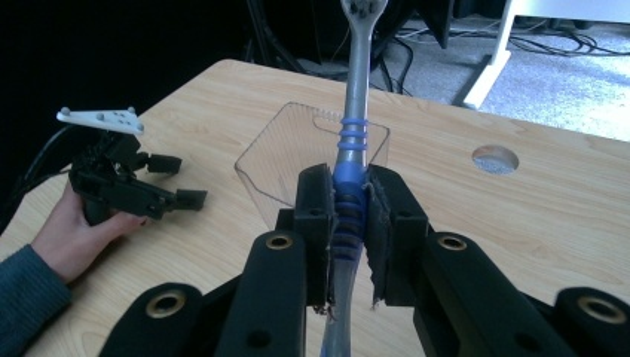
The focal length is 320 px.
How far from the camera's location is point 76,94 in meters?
1.011

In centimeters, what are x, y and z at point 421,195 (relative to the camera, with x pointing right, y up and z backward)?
(11.9, -1.9, -36.0)

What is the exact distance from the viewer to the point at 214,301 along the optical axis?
0.064 m

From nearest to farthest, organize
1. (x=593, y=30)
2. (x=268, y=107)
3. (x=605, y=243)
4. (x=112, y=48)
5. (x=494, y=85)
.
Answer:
(x=605, y=243) < (x=268, y=107) < (x=112, y=48) < (x=494, y=85) < (x=593, y=30)

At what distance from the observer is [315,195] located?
85 millimetres

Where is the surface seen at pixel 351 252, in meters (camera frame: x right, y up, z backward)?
(0.011, -0.022, -0.096)

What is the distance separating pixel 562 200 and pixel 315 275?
1.169 ft

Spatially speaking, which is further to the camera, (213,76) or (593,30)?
(593,30)

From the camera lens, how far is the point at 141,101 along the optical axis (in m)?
1.196

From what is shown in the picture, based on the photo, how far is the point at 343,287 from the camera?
96mm

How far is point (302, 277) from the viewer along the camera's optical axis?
0.061 metres

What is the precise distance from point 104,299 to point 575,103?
168.6cm

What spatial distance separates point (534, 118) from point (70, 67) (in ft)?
5.469

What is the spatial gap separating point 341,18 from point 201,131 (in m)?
1.292

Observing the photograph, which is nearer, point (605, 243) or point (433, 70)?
point (605, 243)

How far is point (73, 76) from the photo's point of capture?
98.9 centimetres

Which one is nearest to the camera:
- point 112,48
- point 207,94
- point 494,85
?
point 207,94

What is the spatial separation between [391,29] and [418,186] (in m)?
1.688

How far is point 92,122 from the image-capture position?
0.291m

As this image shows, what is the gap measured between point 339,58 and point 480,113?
1.429 meters

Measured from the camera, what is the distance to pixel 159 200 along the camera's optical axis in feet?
1.109

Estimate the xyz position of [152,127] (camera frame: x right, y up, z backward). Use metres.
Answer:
(-0.273, 0.086, -0.542)

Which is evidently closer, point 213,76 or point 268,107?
point 268,107
